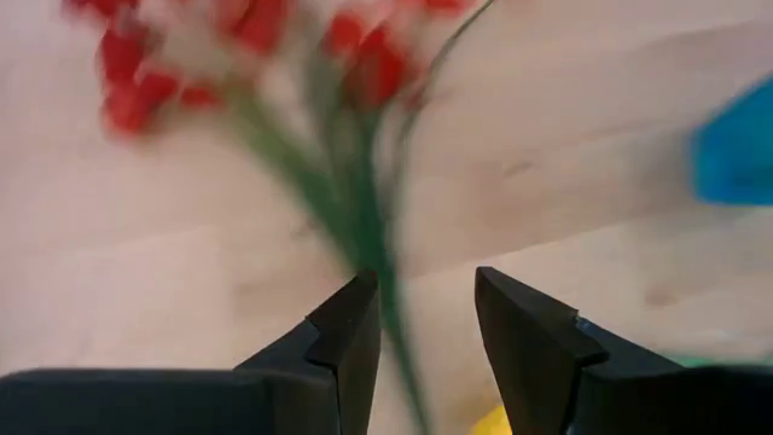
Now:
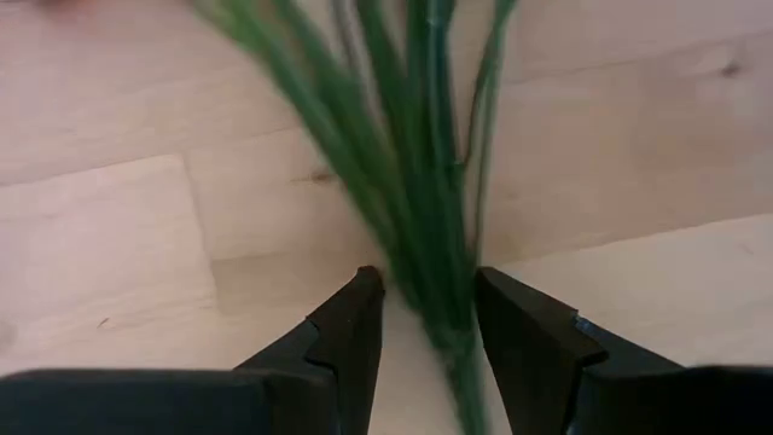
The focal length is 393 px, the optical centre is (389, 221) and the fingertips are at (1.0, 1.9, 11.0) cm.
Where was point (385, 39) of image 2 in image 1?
[341, 156]
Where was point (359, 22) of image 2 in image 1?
[325, 147]
